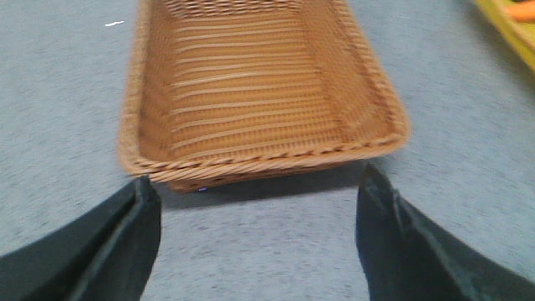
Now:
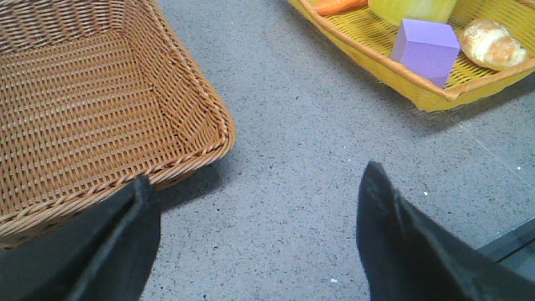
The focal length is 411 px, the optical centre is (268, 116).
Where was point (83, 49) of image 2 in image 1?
[260, 23]
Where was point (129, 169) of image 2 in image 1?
[293, 143]
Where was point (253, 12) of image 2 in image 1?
[428, 8]
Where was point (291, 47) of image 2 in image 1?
[467, 52]
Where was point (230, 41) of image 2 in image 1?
[400, 36]
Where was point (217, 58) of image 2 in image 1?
[384, 51]
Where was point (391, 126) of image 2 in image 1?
out of view
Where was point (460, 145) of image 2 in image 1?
out of view
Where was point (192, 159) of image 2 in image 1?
[360, 148]
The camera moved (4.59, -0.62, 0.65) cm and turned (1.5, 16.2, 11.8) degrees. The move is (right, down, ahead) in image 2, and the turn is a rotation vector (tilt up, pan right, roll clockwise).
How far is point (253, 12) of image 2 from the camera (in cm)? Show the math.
Match in image 1: (428, 8)
Lens distortion: small
With the camera's turn undone = (428, 8) rotated by (-1.5, -16.2, -11.8) degrees = (282, 8)
Shift in x = 282 - 253 = 29 px
Pixels from centre = 282 - 268 = 14 px
Depth = (focal length · move right - pixels from centre · move ahead) / shift = (411 · 4.59 - 14 · 0.65) / 29 = (1886.49 - 9.1) / 29 = 1877.39 / 29 = 64.7 cm
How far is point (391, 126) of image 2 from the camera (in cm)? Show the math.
Match in image 1: out of view, so can't triangulate
Estimated depth ≈ 47.7 cm
